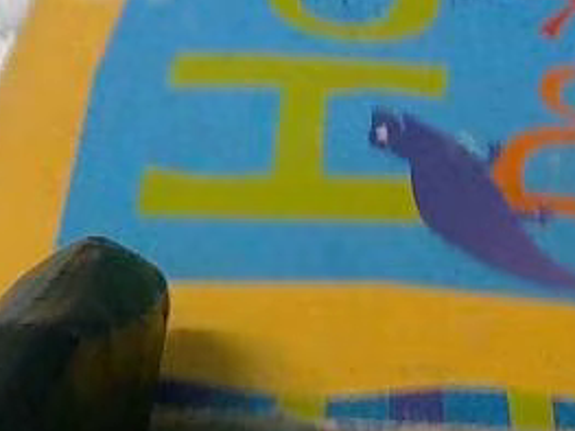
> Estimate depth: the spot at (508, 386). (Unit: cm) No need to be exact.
11 centimetres
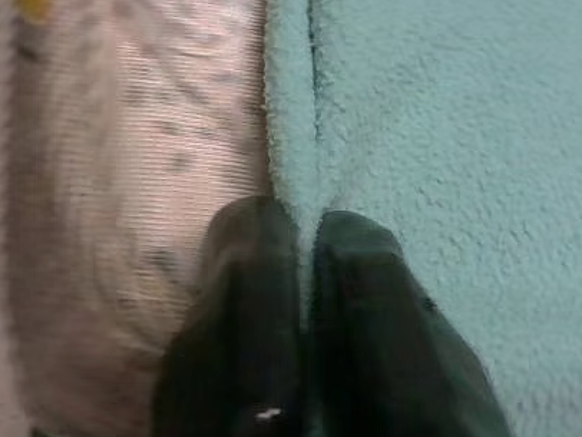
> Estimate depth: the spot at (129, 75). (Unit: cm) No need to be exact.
10 centimetres
